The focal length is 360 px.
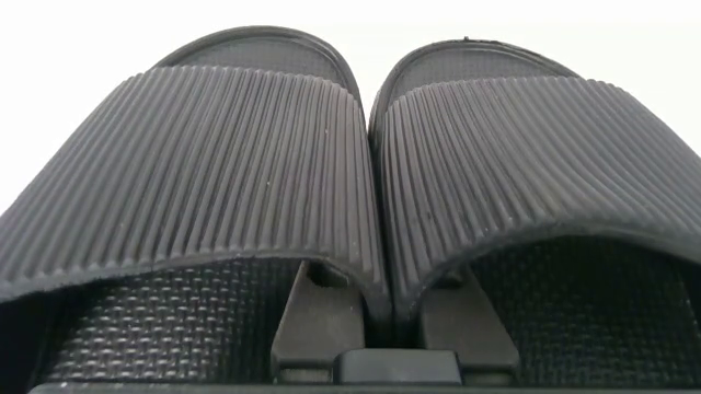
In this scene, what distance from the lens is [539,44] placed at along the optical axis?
0.856 ft

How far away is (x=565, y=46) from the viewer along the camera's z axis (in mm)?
259

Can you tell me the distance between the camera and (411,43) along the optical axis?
0.865 feet
